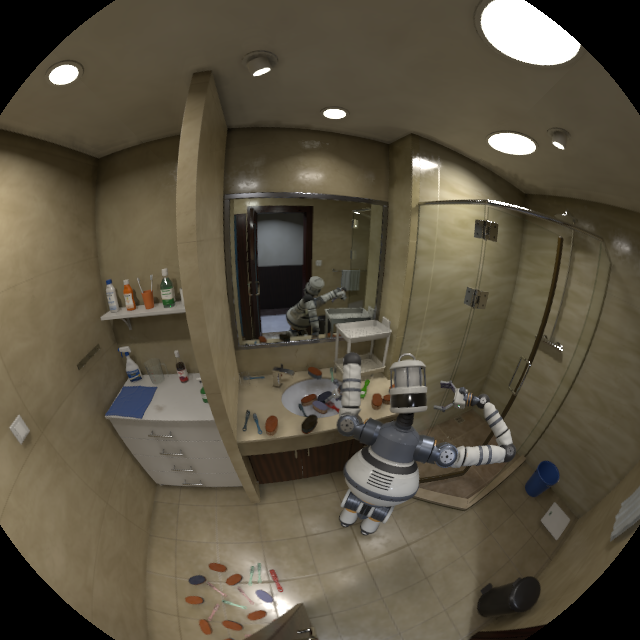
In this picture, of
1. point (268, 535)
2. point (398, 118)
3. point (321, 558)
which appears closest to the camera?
point (398, 118)

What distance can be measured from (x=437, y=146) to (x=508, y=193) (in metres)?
0.87

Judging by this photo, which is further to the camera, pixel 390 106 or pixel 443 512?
pixel 443 512

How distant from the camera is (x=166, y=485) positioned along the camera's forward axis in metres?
1.22

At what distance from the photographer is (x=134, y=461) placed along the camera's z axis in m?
1.03

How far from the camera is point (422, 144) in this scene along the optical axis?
3.139 feet

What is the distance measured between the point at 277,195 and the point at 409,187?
74.3cm

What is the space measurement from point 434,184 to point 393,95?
623mm

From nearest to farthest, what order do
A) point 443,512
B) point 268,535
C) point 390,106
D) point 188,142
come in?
1. point 188,142
2. point 390,106
3. point 268,535
4. point 443,512

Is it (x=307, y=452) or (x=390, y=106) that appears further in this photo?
(x=307, y=452)

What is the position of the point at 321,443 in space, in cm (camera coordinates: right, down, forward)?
(0.8, 68.6, 114.6)

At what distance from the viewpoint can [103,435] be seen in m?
0.80

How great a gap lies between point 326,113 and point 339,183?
0.45 meters

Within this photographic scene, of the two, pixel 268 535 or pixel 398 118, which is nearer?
pixel 398 118

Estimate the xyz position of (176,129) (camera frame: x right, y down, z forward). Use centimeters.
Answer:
(-77.7, -103.2, 75.5)

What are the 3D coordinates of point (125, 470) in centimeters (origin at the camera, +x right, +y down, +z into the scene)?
(-129.6, 100.3, 88.8)

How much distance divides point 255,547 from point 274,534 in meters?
0.17

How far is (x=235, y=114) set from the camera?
29.78 inches

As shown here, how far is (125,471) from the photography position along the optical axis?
2.900ft

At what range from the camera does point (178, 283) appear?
3.824 ft

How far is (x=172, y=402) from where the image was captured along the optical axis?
1100 millimetres

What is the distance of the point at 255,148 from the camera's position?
3.260ft

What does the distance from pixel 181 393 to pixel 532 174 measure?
276.5 centimetres
